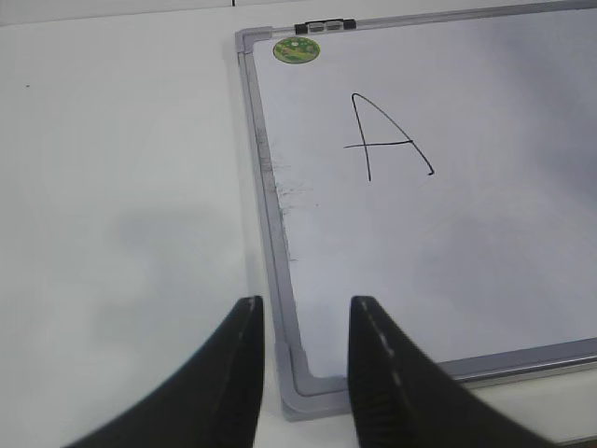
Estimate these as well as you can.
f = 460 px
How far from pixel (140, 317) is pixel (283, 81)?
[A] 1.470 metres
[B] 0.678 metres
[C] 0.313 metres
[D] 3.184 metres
[C] 0.313 metres

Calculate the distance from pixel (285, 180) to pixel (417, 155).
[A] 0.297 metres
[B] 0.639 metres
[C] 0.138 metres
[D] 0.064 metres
[C] 0.138 metres

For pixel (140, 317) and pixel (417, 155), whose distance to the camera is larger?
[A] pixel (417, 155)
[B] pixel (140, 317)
[A] pixel (417, 155)

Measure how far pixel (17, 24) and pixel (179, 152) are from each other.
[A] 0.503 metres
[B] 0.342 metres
[B] 0.342 metres

